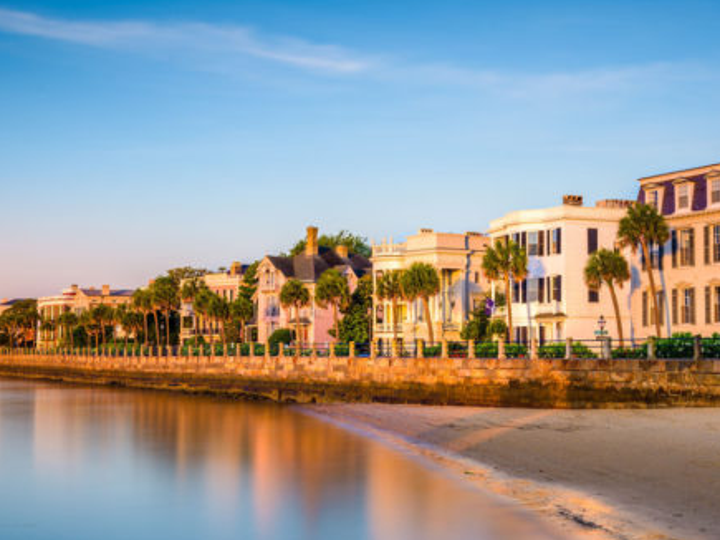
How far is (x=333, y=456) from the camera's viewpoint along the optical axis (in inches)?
1160

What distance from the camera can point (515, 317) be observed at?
6118cm

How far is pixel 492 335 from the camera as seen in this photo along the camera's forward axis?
62.7 meters

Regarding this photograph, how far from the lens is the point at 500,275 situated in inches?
2357

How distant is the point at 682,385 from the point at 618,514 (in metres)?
18.6

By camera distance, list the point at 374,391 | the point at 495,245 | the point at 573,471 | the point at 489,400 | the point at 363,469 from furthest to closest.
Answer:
the point at 495,245
the point at 374,391
the point at 489,400
the point at 363,469
the point at 573,471

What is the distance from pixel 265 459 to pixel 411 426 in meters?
6.94

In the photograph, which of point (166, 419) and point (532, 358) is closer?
point (532, 358)

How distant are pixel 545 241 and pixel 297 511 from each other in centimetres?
4157

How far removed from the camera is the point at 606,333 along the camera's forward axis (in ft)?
183

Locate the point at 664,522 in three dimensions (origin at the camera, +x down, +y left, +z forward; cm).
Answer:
(398, -480, 1448)

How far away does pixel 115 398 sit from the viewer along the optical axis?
68432mm

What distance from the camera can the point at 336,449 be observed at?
102 ft

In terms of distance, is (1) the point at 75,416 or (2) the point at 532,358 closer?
(2) the point at 532,358

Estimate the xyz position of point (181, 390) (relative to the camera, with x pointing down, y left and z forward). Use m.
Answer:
(9.56, 14.19, 75.31)

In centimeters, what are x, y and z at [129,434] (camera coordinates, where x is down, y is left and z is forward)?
(708, 987, 4079)

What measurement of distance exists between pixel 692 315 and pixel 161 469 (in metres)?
33.8

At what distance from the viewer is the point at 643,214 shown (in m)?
50.4

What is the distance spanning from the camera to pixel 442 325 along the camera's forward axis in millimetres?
68713

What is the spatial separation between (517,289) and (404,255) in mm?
18831

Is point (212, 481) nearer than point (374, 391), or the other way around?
point (212, 481)

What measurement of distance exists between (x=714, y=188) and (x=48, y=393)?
179ft

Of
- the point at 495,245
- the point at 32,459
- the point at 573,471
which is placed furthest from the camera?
the point at 495,245
